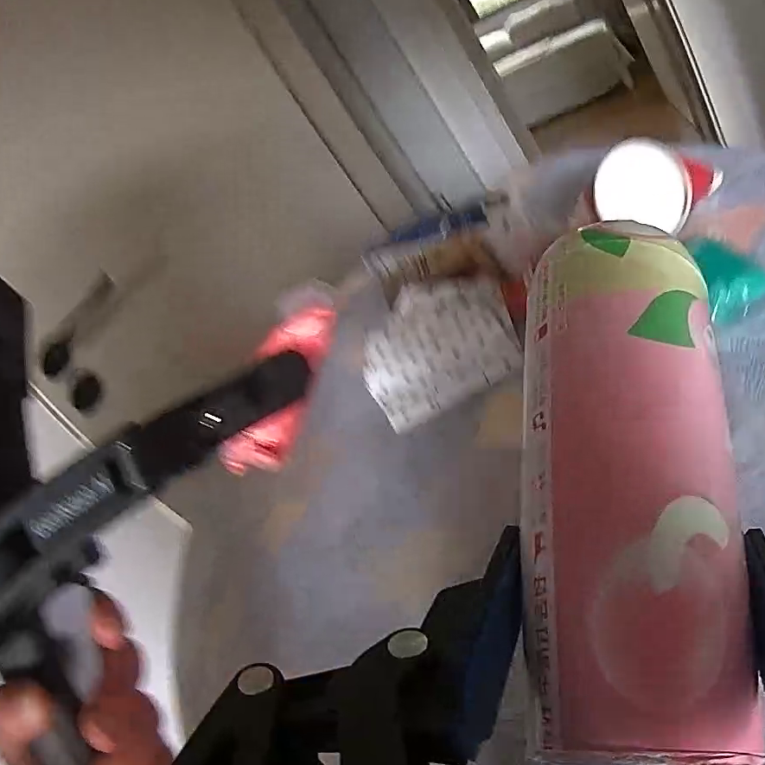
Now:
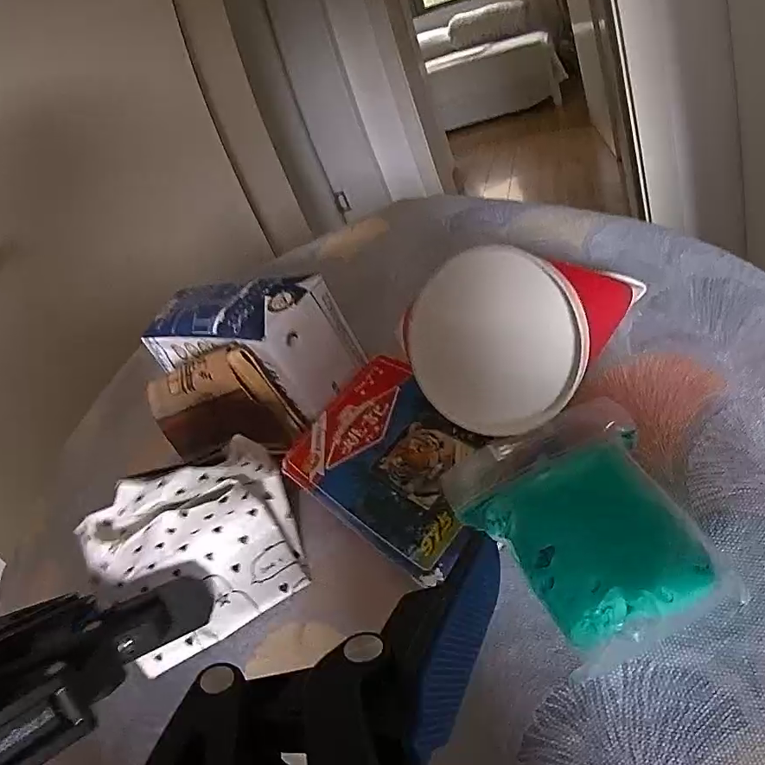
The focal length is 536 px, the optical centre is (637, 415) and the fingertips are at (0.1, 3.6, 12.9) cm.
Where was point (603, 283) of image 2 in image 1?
[698, 169]
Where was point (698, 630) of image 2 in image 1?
out of view
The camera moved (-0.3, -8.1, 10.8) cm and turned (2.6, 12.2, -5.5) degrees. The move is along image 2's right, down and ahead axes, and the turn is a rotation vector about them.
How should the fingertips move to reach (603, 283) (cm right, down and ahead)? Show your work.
Same point in image 1: (698, 169)
Lens distortion: too large to triangulate
Estimated depth ≈ 16.2 cm
Right of the camera = (x − centre x) × depth / focal length = (603 − 637) × 16.2 / 536 = -1.0 cm
Down from the camera = (y − centre y) × depth / focal length = (283 − 415) × 16.2 / 536 = -4.0 cm
Offset = (right, down, depth) − fingertips = (-1.0, -4.0, 16.2) − (0.1, 3.6, 12.9) = (-1.1, -7.6, 3.3) cm
Between the fingers? no
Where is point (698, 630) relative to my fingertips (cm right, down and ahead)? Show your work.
Same point in image 1: out of view, so can't triangulate
Estimated depth ≈ 12.3 cm
Right of the camera ≈ 1.5 cm
Down from the camera ≈ 5.3 cm
Offset = (right, down, depth) − fingertips = (1.5, 5.3, 12.3) − (0.1, 3.6, 12.9) = (1.4, 1.7, -0.6) cm
Between the fingers? maybe
